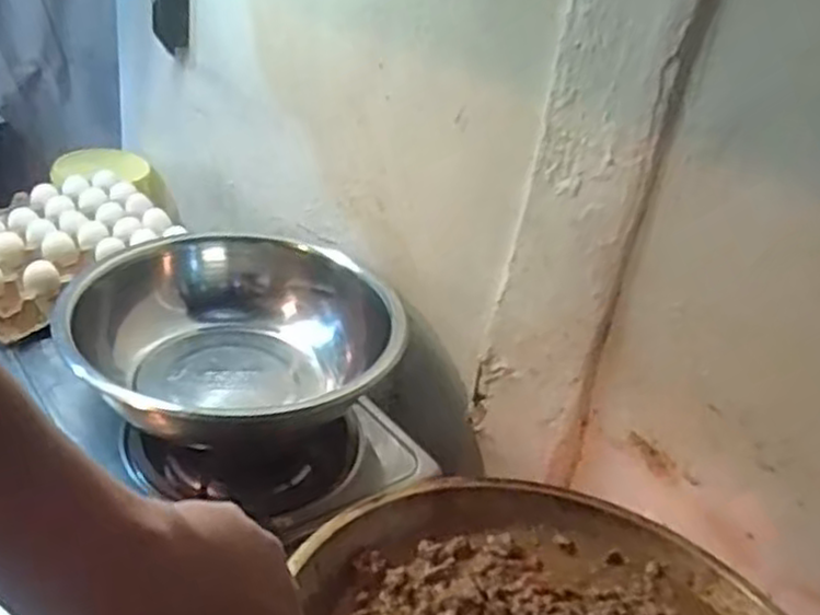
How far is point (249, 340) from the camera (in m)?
0.77
